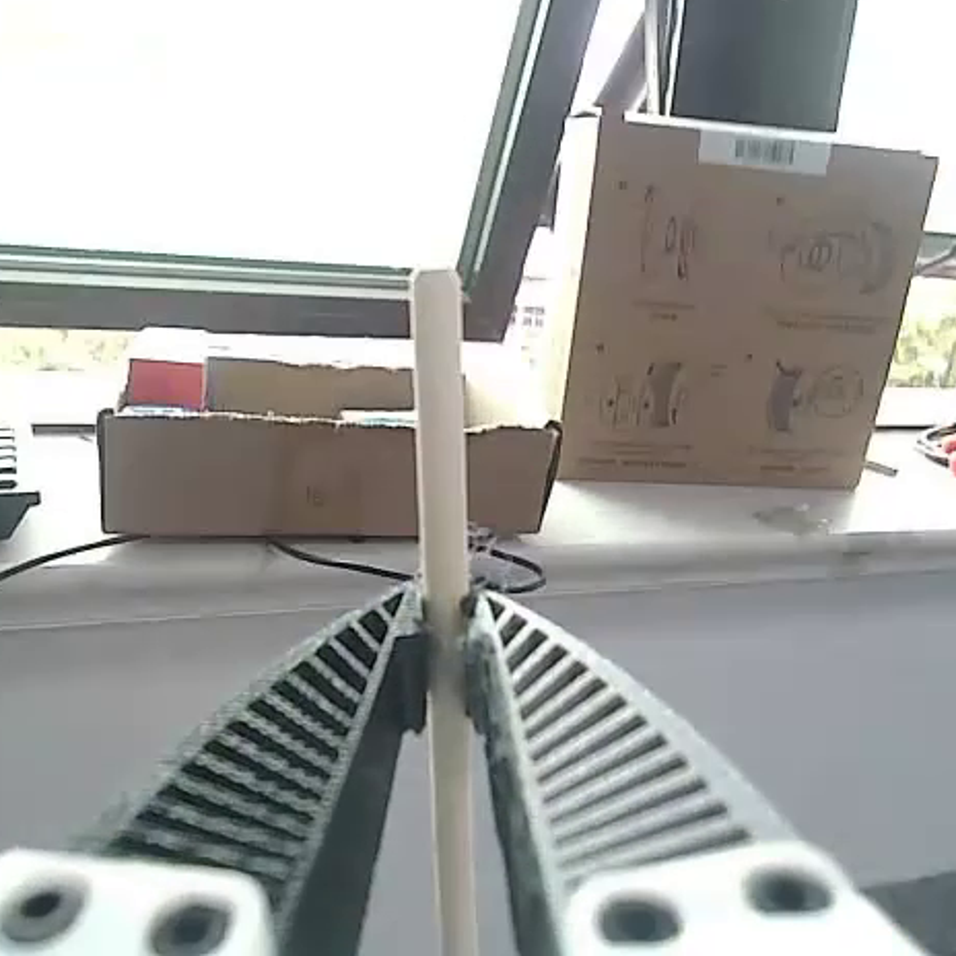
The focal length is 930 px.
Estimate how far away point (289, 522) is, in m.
0.383
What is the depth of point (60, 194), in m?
0.699
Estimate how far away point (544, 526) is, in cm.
44.0
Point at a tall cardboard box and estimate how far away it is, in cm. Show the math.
Location: (722, 322)
Opposite edges: (713, 481), (752, 129)
Apparent span = sqrt((752 - 713)^2 + (481 - 129)^2) = 354 px
Actual span: about 18.7 cm
Depth = focal length * actual span / apparent span = 930 * 18.7 / 354 = 49.1 cm
